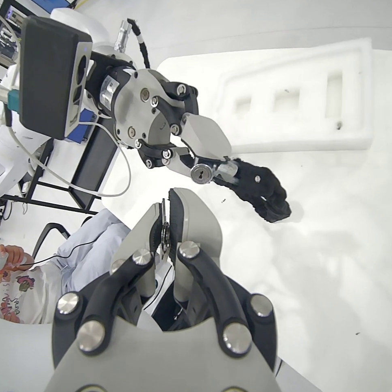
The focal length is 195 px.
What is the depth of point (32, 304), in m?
0.73
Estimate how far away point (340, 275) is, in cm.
30.8
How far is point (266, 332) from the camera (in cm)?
6.2
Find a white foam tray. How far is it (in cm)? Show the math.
Position in the image: (304, 114)
Edge pixels: (215, 98), (371, 93)
Size in pixels = sqrt((371 - 215)**2 + (98 - 93)**2) = 156 px
Actual size ~ 31.2 cm
Depth = focal length * actual size / size in pixels = 195 * 31.2 / 156 = 39.0 cm
